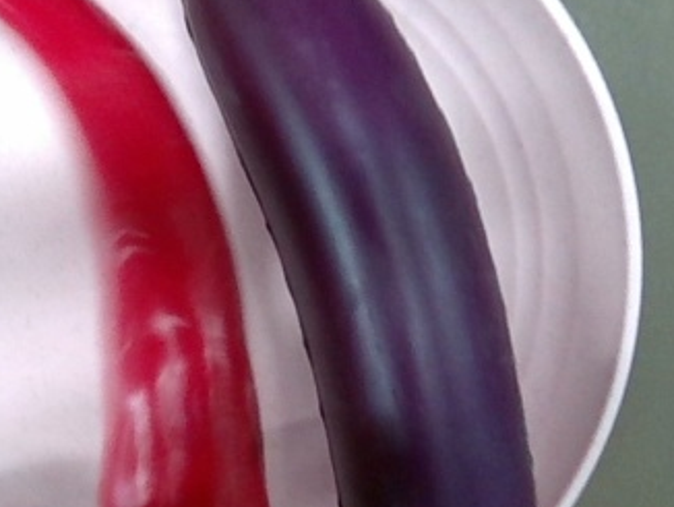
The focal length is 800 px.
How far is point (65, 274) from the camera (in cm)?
18.7
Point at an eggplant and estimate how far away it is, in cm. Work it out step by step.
Pixel: (342, 139)
Endpoints: (298, 315), (490, 258)
Size in the image = √((490 − 298)² + (315 − 258)²) = 200 px
True size ≈ 3.6 cm
Depth = focal length × true size / size in the image = 800 × 3.6 / 200 = 14.4 cm
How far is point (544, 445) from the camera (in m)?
0.182
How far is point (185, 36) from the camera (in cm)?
17.7
